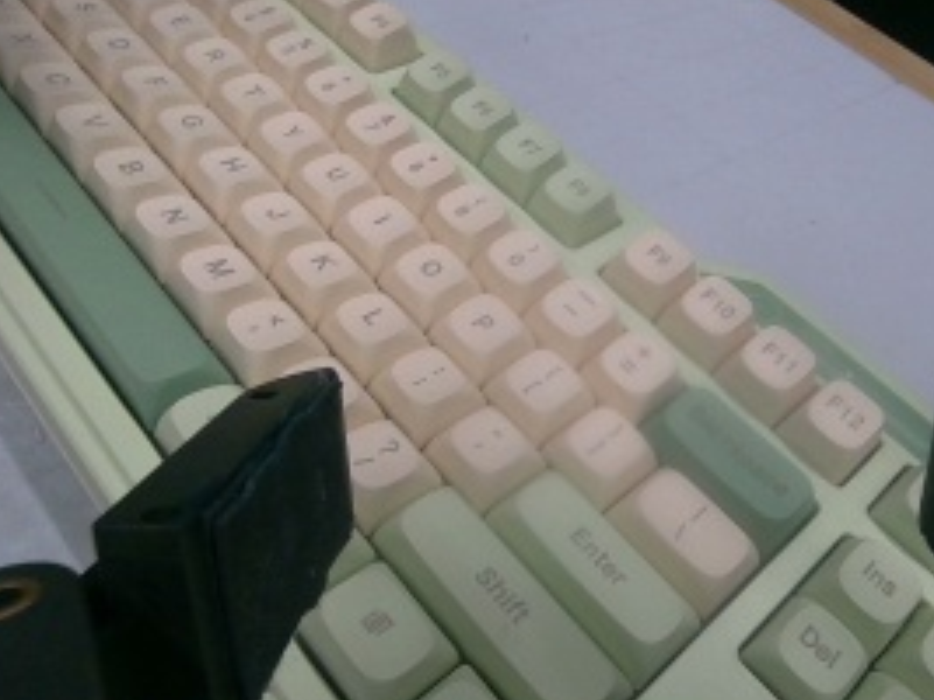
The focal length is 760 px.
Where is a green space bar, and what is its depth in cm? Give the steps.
Location: (159, 362)
Endpoints: (27, 261), (96, 207)
Apparent size = √((96 − 27)² + (261 − 207)²) = 88 px
Actual size ≈ 1.7 cm
Distance = focal length × actual size / apparent size = 760 × 1.7 / 88 = 14.7 cm
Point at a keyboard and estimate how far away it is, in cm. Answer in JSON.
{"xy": [236, 194], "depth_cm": 17.6}
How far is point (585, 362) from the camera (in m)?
0.167
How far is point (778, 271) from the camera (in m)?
0.257
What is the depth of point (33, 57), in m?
0.187
